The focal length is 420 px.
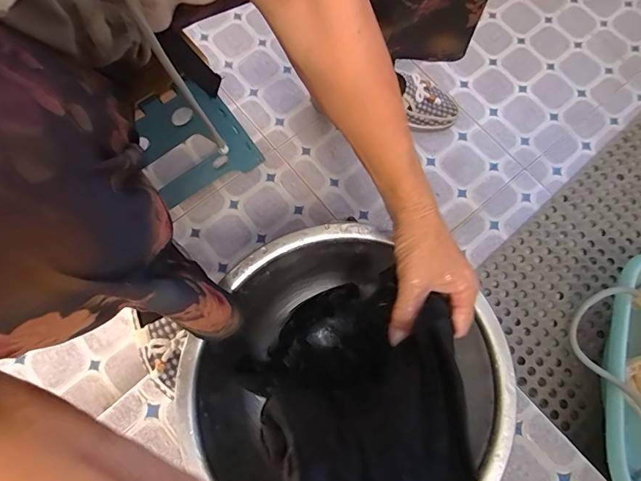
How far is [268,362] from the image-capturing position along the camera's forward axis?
19.49 inches

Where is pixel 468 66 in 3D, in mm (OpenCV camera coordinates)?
(276, -322, 748)

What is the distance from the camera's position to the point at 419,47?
0.547 meters

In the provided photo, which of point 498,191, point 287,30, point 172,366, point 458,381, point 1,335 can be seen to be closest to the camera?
point 1,335

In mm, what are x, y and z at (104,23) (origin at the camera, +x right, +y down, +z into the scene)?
(-122, -124, 248)

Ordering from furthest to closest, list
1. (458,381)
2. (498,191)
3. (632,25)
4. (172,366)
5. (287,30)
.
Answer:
1. (632,25)
2. (498,191)
3. (172,366)
4. (287,30)
5. (458,381)

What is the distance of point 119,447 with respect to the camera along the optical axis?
0.826 ft

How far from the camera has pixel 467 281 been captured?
0.351 metres

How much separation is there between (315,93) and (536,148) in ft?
1.663

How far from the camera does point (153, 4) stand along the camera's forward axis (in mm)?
253

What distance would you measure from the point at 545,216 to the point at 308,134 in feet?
1.376

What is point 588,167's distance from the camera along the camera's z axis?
0.666m

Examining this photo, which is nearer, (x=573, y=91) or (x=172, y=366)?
(x=172, y=366)

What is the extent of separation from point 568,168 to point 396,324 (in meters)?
0.516

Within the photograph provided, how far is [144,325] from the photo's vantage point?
496 mm

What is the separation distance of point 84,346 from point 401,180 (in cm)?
54.9

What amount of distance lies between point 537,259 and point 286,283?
0.411 m

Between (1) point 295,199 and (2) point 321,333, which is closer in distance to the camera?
(2) point 321,333

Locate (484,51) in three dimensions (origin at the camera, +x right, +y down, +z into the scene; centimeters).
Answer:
(31.0, -35.5, 75.8)

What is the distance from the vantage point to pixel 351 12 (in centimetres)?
30.7

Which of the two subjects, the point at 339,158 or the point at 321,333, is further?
the point at 339,158

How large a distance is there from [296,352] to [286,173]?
1.038ft

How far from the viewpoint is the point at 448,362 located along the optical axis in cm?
26.7
